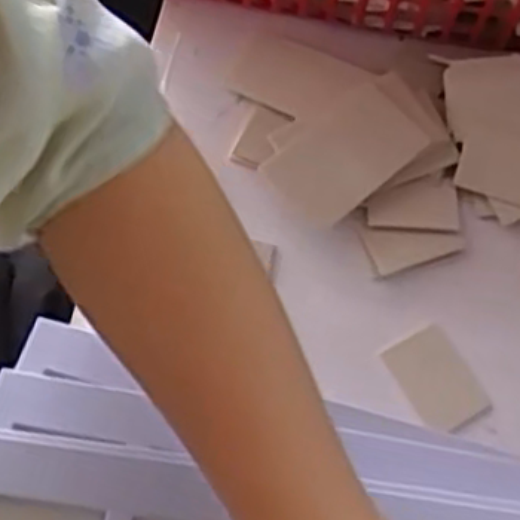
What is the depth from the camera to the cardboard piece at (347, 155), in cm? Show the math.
Opposite edges: (284, 201), (397, 105)
Physical size parallel to the image plane ≈ 8.7 cm
Size in pixels = √((397 − 284)² + (201 − 105)²) = 148 px
Focal length ≈ 950 px
Distance from the camera = focal length × physical size / size in pixels = 950 × 8.7 / 148 = 55.8 cm
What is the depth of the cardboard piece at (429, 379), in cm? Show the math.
Opposite edges: (407, 335), (466, 425)
Physical size parallel to the image plane ≈ 5.7 cm
Size in pixels = √((466 − 407)² + (425 − 335)²) = 108 px
Distance from the camera = focal length × physical size / size in pixels = 950 × 5.7 / 108 = 50.1 cm
